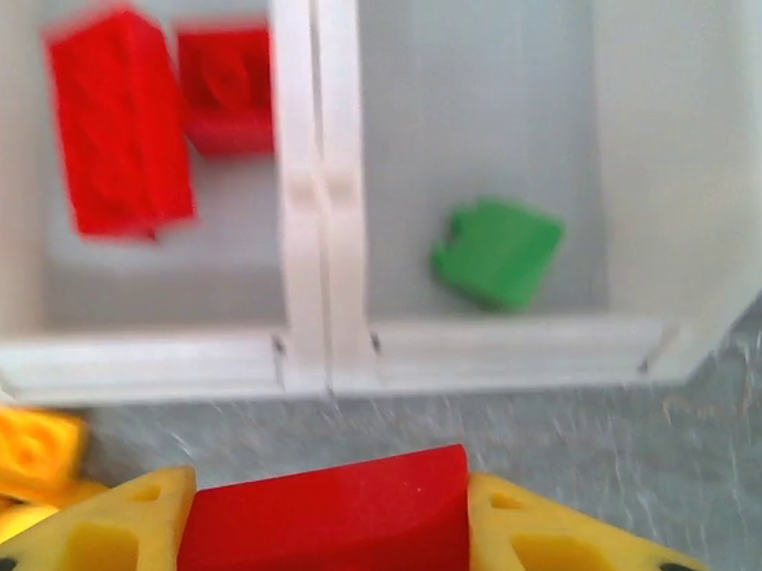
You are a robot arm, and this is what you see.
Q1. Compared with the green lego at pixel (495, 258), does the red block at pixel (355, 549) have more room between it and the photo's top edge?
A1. yes

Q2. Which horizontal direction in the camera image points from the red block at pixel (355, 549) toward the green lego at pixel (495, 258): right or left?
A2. right

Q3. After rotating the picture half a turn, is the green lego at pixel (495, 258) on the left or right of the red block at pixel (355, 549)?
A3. left

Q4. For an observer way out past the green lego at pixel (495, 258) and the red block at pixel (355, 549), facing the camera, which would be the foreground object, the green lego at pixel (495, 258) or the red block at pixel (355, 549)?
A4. the green lego

